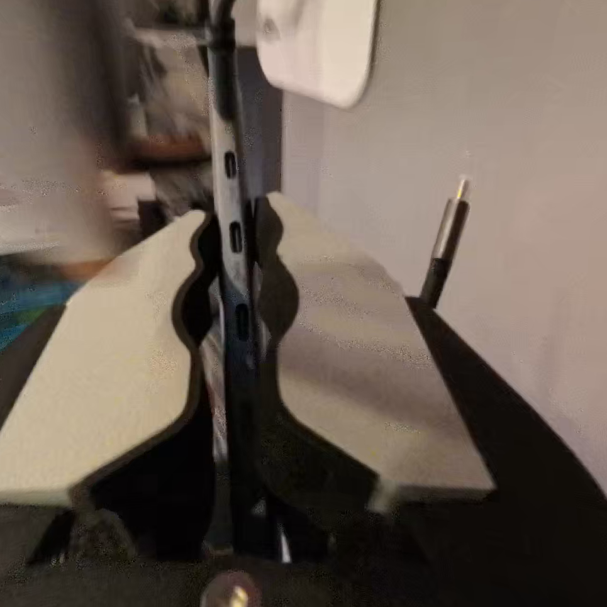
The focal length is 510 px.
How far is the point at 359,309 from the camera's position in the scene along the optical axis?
3.69 inches

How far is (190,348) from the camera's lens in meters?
0.082

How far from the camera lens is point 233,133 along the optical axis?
126 mm

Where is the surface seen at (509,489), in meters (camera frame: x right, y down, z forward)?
(0.025, 0.022, 0.070)

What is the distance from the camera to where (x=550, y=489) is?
70 millimetres

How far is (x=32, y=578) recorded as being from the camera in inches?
2.01

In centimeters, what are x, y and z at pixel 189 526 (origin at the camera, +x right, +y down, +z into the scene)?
(-3.1, 5.7, 13.5)

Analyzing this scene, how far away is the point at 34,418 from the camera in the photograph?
69mm

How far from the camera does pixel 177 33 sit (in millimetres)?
880

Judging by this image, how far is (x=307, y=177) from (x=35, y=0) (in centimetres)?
40.0

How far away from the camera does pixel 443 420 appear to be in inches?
3.02

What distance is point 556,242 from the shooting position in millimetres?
242

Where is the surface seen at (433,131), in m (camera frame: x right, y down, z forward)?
(0.071, -0.099, 0.288)
